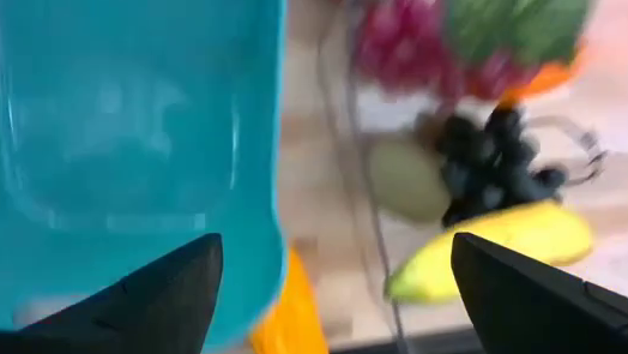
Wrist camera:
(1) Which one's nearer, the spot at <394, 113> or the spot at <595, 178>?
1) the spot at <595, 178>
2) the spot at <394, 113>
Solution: 2)
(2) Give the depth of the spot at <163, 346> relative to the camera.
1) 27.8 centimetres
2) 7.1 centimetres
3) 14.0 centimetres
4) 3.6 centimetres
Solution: 2)
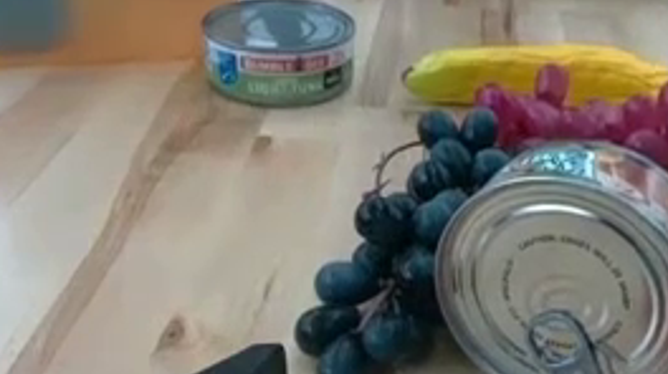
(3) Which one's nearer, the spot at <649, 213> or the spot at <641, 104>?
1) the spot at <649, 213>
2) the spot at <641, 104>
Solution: 1)
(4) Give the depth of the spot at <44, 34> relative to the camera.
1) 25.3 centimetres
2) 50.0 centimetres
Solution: 2)
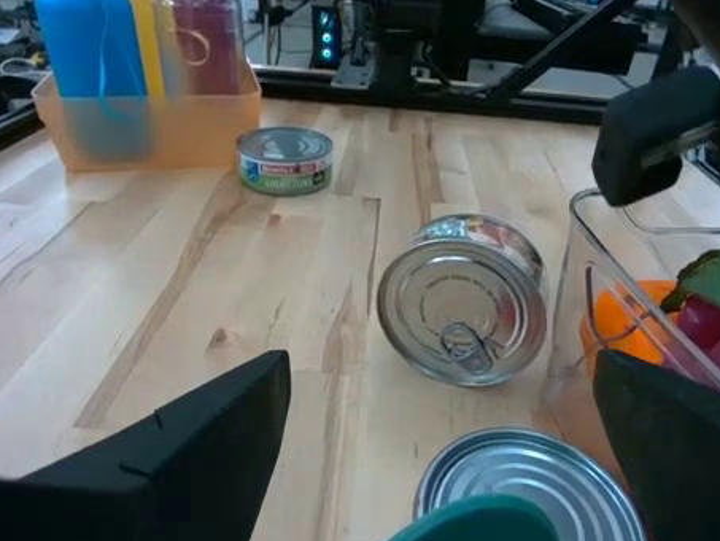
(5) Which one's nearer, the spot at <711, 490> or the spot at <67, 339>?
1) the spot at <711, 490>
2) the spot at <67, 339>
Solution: 1)
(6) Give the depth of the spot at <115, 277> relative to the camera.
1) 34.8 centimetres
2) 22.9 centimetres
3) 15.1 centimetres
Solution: 1)
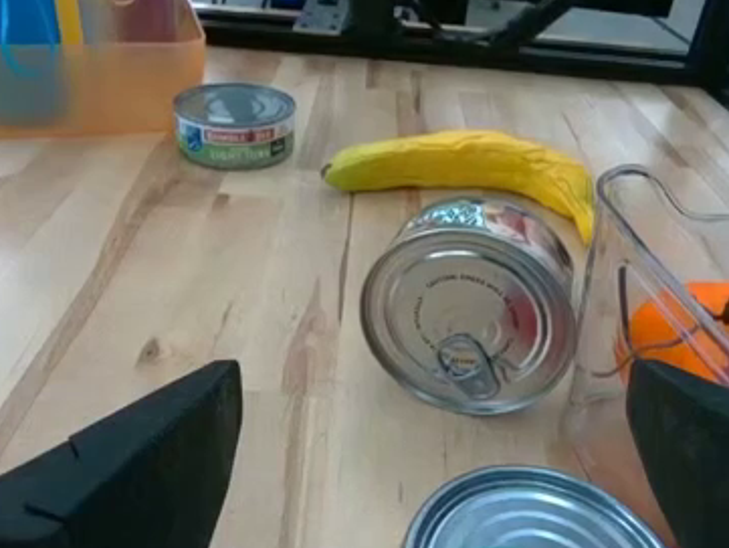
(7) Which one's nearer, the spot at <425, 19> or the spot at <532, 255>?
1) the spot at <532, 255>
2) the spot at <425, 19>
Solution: 1)
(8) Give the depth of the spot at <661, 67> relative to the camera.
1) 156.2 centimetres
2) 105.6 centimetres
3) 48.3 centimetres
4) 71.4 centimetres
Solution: 4)
